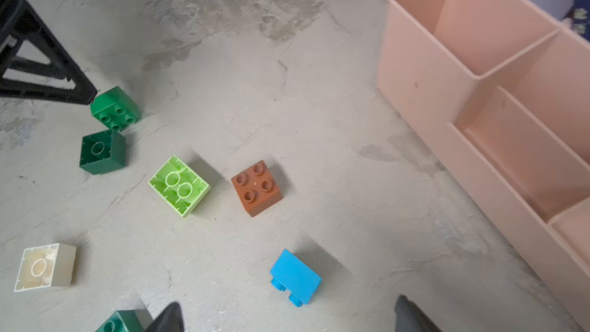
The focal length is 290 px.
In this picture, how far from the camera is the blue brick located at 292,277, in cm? It's about 19.6 cm away.
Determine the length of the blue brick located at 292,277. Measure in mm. Approximately 31 mm.
